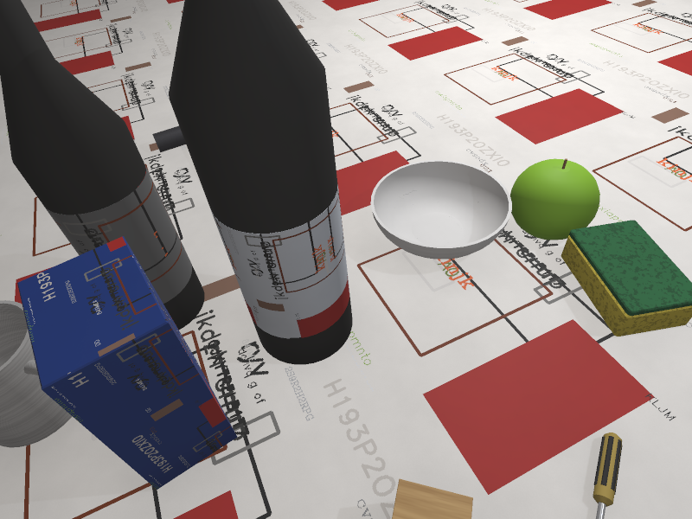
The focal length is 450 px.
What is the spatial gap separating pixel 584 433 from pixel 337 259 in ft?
0.730

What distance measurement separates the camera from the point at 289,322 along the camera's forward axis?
348 millimetres

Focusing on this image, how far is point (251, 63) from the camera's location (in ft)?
0.718

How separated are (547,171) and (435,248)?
13.3 cm

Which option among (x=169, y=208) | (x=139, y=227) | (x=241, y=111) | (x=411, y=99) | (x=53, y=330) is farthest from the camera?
(x=411, y=99)

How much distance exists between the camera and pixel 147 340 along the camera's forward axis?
243mm

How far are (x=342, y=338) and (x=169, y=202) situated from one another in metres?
0.309

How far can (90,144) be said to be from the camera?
0.970 ft

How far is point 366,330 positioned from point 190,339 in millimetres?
162

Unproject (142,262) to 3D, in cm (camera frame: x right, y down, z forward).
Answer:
(-16.3, 0.2, 36.3)

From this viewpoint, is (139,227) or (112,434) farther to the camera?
(139,227)

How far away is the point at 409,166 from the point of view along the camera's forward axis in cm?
50.8

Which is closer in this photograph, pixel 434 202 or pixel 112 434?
pixel 112 434

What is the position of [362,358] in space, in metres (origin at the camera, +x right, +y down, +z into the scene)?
(0.014, 0.086, 0.393)

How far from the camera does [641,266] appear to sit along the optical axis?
15.46 inches

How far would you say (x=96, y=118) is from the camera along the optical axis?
11.77 inches

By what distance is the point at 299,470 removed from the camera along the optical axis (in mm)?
332
